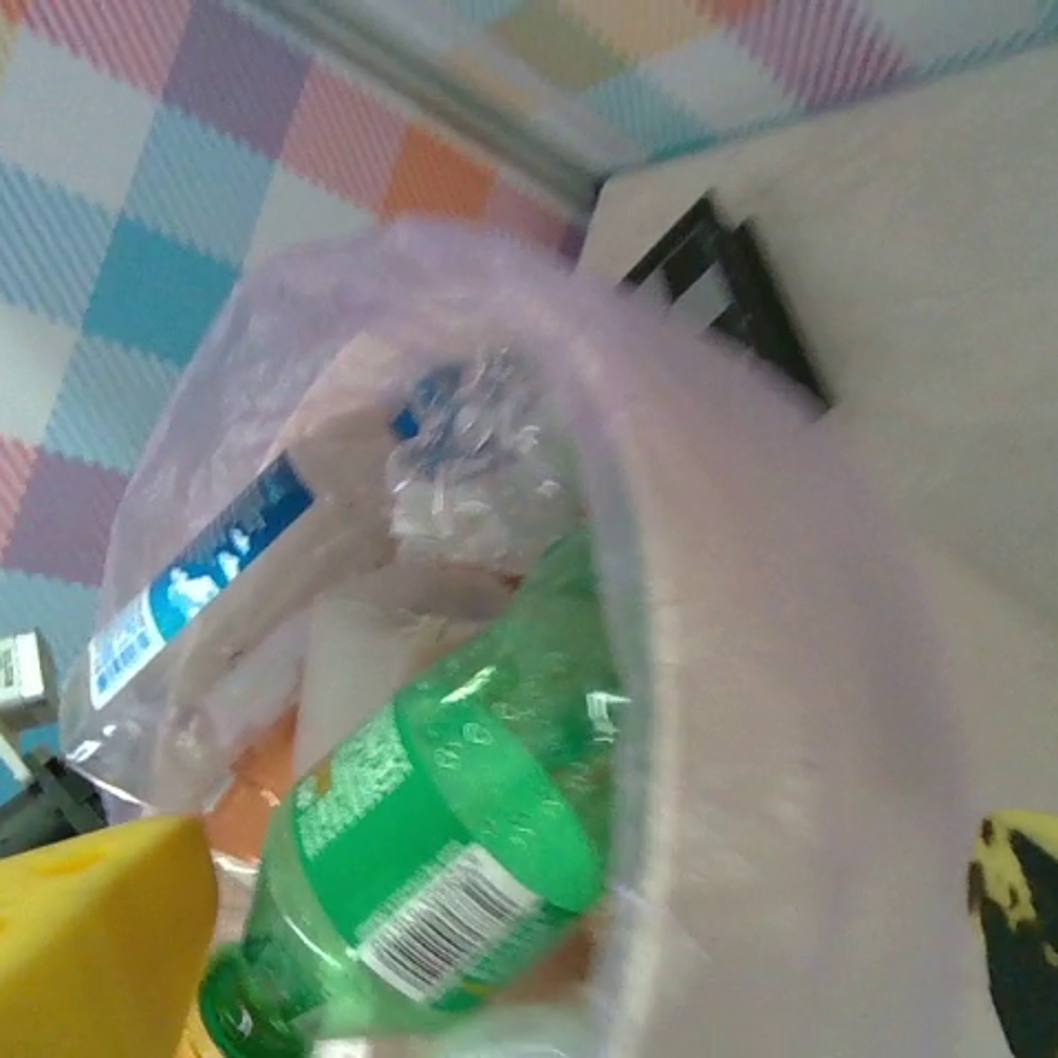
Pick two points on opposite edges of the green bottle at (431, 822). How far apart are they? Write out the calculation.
True size ~ 5.8 cm
Opposite edges: (352, 735), (549, 951)
Size in pixels = sqrt((549 - 352)**2 + (951 - 735)**2) = 292 px
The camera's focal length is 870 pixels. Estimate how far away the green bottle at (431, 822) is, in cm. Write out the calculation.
Distance = focal length * true size / size in pixels = 870 * 5.8 / 292 = 17.3 cm
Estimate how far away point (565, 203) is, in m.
0.809
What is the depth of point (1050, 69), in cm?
44.9
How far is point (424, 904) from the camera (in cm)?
16.1
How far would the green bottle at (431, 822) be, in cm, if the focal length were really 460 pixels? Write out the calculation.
Distance = focal length * true size / size in pixels = 460 * 5.8 / 292 = 9.1 cm
